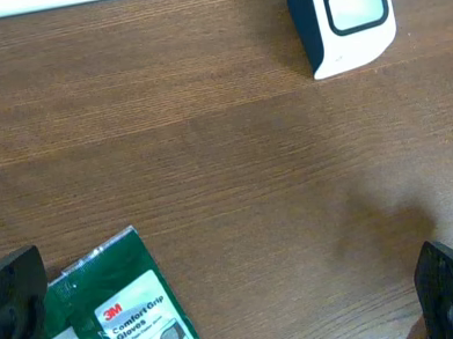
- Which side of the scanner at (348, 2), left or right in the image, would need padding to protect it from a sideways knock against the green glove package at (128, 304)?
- Left
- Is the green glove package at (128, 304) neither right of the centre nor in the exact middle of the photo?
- Yes
